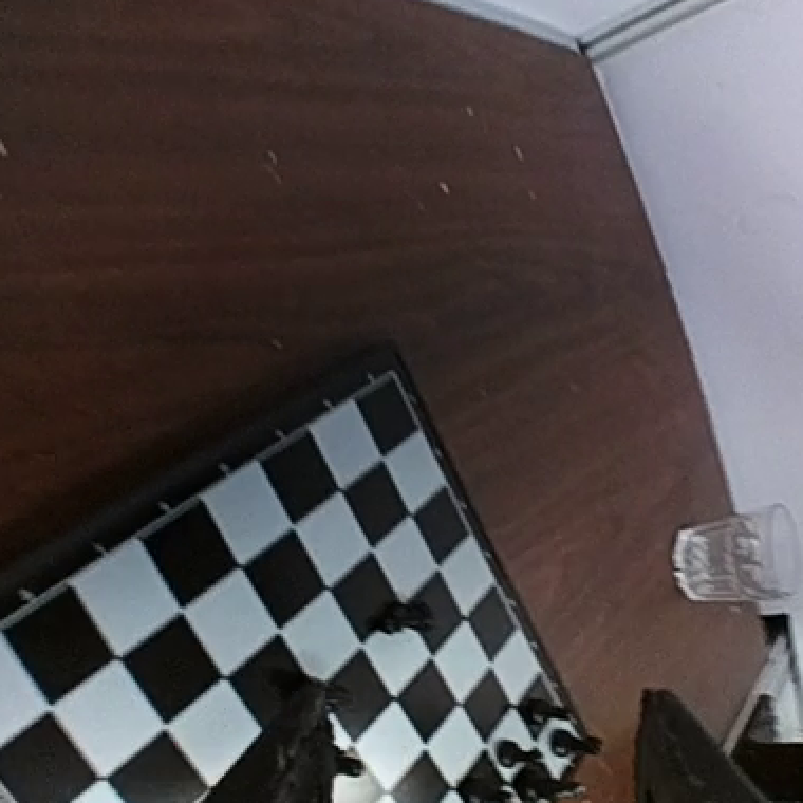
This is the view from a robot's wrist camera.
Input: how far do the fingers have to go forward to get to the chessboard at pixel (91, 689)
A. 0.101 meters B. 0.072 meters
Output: B. 0.072 meters
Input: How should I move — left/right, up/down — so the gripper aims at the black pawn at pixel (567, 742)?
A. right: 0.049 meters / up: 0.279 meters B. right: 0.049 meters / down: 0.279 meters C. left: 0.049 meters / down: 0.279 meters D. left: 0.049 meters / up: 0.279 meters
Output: B. right: 0.049 meters / down: 0.279 meters
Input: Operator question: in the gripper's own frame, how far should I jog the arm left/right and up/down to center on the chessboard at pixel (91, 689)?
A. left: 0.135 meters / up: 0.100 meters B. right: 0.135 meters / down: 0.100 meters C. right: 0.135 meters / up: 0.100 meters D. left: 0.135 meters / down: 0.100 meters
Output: D. left: 0.135 meters / down: 0.100 meters
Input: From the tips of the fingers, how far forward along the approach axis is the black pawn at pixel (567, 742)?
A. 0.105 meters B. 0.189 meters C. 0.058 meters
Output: B. 0.189 meters
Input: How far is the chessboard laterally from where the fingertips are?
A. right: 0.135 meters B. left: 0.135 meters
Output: B. left: 0.135 meters
